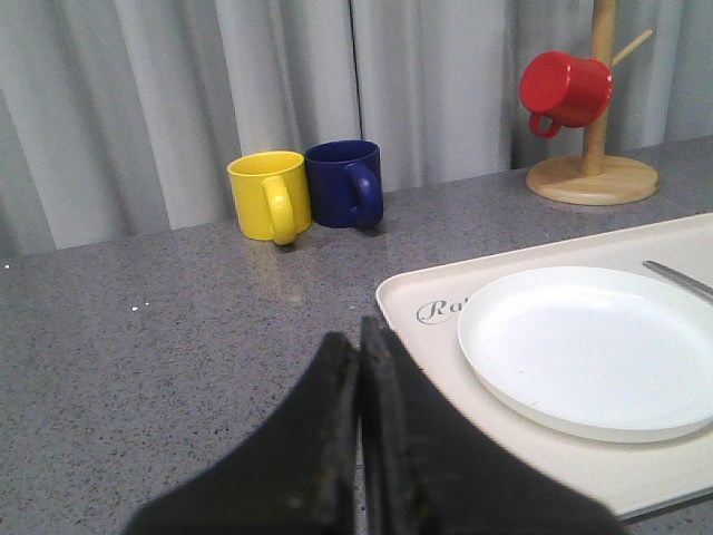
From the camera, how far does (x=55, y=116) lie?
0.61 meters

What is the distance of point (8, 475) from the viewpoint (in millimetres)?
352

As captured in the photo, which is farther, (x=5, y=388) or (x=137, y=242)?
(x=137, y=242)

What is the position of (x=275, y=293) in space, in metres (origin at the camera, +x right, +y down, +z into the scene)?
(-0.078, 0.049, 0.521)

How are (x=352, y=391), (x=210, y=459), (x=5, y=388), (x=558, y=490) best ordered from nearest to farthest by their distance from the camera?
(x=558, y=490) < (x=352, y=391) < (x=210, y=459) < (x=5, y=388)

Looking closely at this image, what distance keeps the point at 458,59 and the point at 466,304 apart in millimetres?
366

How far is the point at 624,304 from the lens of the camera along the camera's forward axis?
43.8 centimetres

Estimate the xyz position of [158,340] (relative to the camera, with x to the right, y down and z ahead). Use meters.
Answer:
(-0.171, 0.084, 0.473)

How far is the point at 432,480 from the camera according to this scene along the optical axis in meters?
0.06

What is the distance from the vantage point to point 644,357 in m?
0.38

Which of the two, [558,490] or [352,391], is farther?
[352,391]

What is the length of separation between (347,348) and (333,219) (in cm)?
53.2

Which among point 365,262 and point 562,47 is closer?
point 365,262

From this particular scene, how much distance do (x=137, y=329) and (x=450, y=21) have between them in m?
0.49

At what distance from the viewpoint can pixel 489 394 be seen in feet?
1.22

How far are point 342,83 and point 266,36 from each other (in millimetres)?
100

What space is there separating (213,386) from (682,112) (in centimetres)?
74.9

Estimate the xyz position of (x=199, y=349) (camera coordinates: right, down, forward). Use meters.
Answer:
(-0.130, 0.088, 0.452)

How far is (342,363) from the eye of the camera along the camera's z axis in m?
0.10

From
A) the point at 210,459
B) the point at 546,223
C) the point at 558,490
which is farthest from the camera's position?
the point at 546,223

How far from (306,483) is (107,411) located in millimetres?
388

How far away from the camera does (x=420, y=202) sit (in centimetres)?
68.5

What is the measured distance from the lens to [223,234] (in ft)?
2.17
